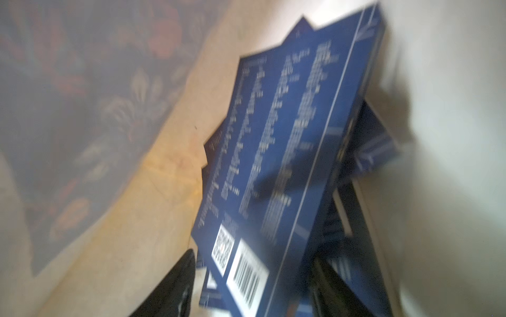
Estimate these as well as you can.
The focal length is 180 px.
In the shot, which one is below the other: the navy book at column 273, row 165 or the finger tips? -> The finger tips
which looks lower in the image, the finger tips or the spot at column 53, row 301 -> The spot at column 53, row 301
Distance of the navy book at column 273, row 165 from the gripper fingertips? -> Roughly 0.049 meters
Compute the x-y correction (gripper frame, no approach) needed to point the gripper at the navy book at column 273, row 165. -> 0.013 meters right and 0.035 meters up
